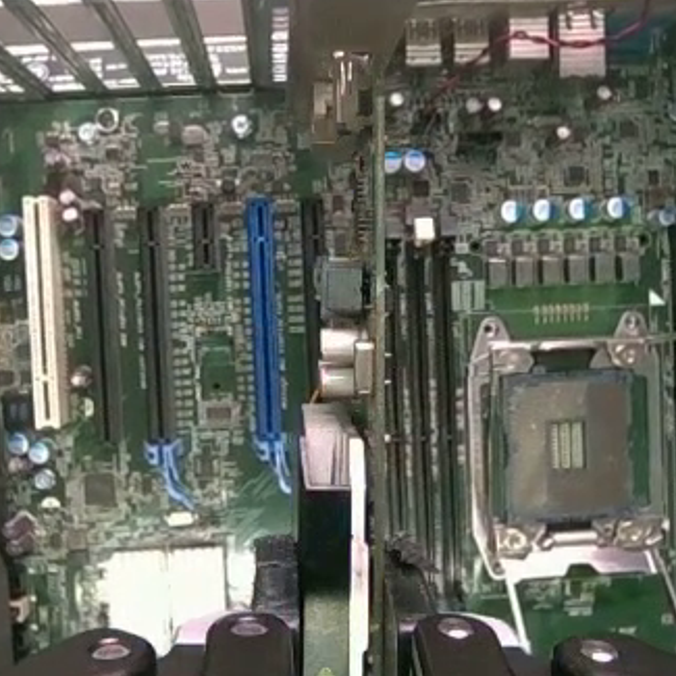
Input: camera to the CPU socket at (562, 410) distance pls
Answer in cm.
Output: about 31.9 cm
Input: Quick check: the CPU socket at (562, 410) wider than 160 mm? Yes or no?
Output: no
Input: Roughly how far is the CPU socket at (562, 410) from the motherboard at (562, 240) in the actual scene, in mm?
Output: about 66 mm
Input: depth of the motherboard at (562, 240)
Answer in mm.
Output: about 318 mm
